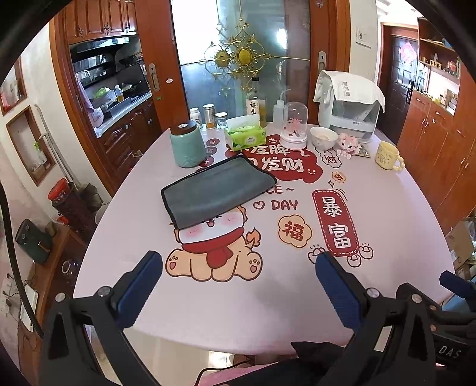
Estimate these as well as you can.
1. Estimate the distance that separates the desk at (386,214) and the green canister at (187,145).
Approximately 649 millimeters
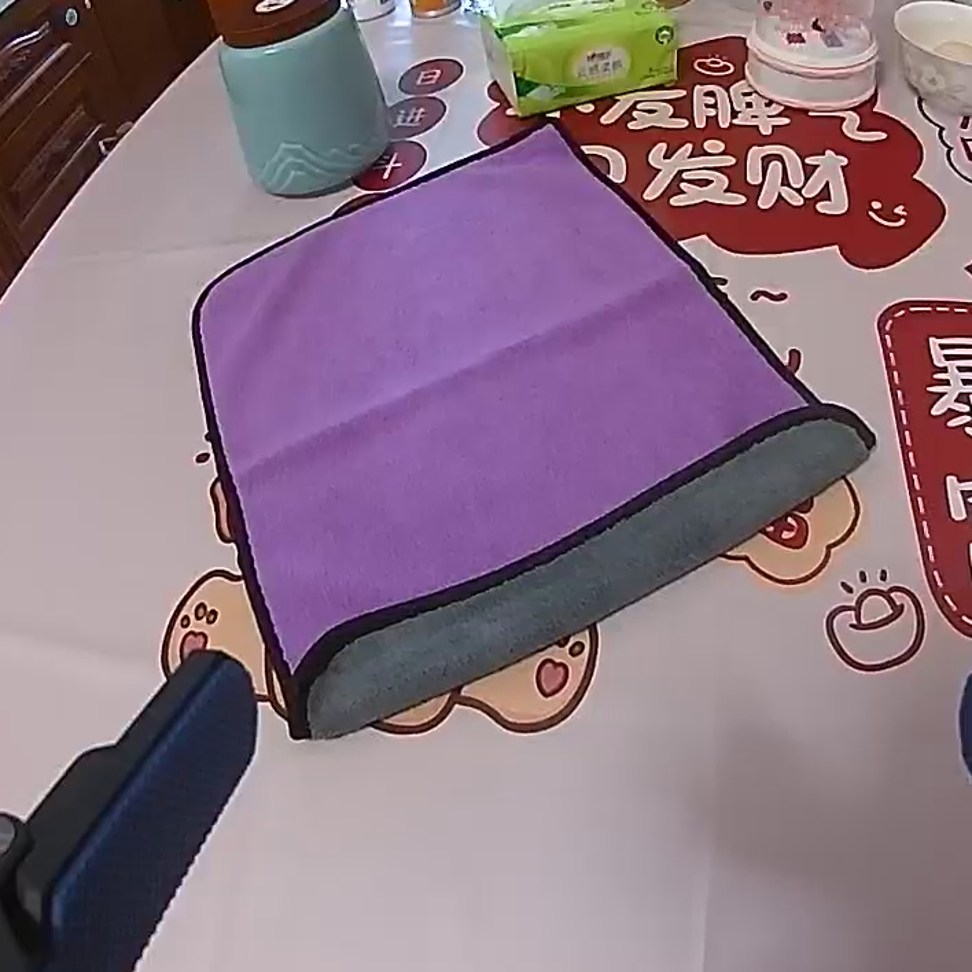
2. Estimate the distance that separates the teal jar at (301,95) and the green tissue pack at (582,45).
Approximately 209 millimeters
